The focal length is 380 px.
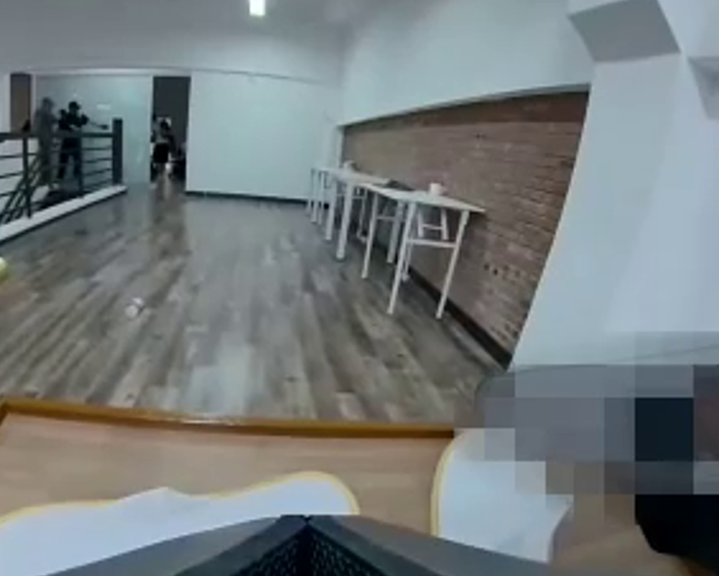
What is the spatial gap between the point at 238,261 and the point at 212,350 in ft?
4.726

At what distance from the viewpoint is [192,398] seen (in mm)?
1325

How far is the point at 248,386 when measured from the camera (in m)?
1.475

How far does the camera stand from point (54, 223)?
3399 mm

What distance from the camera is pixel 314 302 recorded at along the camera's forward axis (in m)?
2.449

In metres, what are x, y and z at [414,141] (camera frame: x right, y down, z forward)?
(0.502, -1.307, 3.412)

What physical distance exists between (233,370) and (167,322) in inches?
22.66

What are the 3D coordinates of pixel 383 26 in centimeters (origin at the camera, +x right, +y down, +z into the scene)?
(32.9, -286.3, 391.2)

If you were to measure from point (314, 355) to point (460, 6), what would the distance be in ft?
8.530

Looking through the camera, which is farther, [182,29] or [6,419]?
[182,29]

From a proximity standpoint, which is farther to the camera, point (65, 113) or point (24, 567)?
point (65, 113)

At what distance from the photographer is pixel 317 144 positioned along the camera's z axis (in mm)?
5356

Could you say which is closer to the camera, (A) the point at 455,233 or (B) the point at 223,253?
(A) the point at 455,233

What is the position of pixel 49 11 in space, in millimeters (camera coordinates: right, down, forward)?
(-3884, -3849, 3618)

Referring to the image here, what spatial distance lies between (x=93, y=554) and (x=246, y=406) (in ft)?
4.102

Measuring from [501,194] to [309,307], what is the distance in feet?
4.346

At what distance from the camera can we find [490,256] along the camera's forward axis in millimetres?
2321

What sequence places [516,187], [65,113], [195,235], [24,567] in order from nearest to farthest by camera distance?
1. [24,567]
2. [516,187]
3. [195,235]
4. [65,113]

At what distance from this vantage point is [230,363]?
1.604 metres

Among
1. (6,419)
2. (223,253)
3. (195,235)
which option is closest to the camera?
(6,419)

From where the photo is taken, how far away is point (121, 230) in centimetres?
335.9

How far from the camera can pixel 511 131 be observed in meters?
2.168

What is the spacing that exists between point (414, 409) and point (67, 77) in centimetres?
587.0
